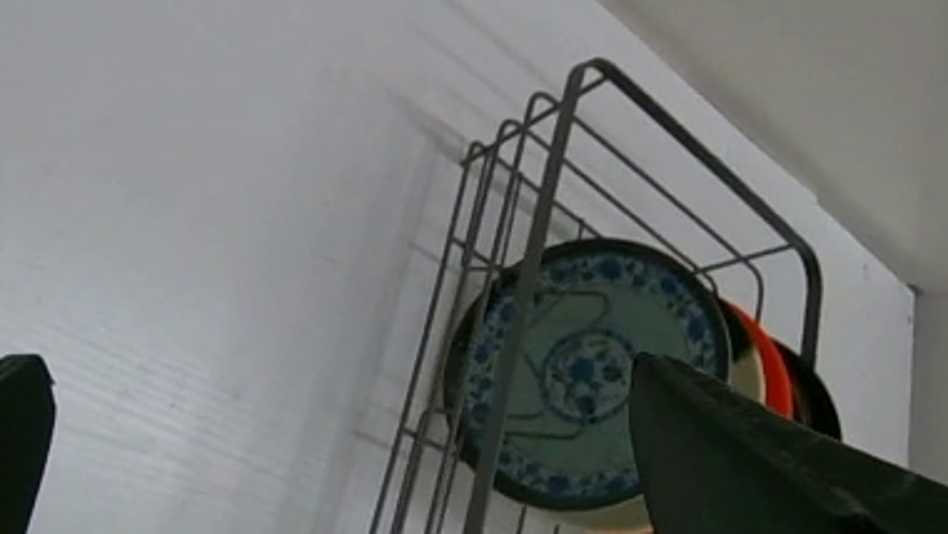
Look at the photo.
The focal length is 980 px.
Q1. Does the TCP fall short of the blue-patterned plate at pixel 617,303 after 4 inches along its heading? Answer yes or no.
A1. yes

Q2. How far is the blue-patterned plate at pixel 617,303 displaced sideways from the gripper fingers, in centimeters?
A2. right 13.8

